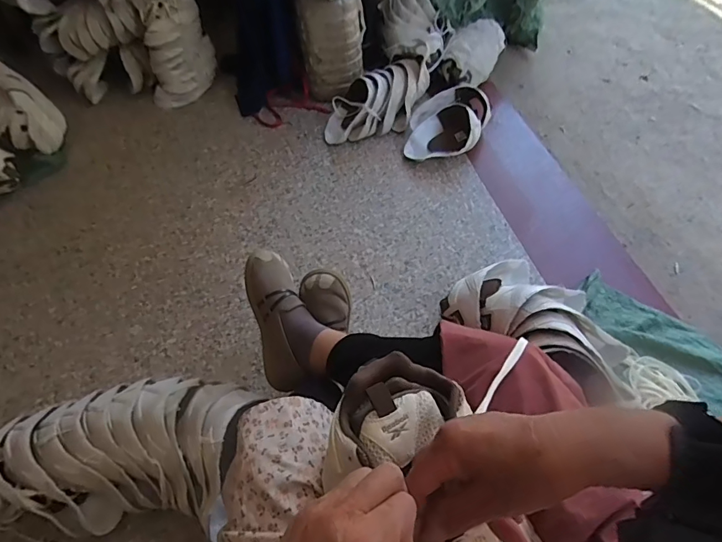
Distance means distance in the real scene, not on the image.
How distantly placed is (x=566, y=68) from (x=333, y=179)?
1088mm

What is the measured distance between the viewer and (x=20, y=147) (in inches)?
48.89

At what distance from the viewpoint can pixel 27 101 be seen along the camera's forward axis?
1.24 m

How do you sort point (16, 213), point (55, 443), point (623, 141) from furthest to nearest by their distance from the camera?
point (623, 141) → point (16, 213) → point (55, 443)

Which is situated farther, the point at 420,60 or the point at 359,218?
the point at 420,60

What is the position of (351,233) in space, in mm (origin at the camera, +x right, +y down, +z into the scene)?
(-22, -92, 1064)

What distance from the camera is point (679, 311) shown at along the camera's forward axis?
905 millimetres

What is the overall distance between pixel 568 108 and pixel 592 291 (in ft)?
2.58

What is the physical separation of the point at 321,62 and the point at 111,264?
819 mm

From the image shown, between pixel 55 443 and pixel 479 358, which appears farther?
pixel 55 443

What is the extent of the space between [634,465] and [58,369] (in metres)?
1.01

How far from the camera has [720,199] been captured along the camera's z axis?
117.9 cm

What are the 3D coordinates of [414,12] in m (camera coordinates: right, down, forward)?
(0.175, -0.846, 1.416)

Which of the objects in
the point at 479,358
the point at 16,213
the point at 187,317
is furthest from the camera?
the point at 16,213

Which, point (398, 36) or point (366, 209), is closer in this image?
point (366, 209)

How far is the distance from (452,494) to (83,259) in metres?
1.08

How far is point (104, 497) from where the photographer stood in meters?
0.70

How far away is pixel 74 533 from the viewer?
68.6 centimetres

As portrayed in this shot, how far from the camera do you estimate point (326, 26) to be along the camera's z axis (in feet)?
4.01

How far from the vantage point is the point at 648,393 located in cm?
75.8

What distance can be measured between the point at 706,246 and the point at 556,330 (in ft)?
2.05

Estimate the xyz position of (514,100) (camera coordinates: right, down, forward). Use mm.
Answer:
(508, -565, 1430)

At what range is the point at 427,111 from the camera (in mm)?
1252
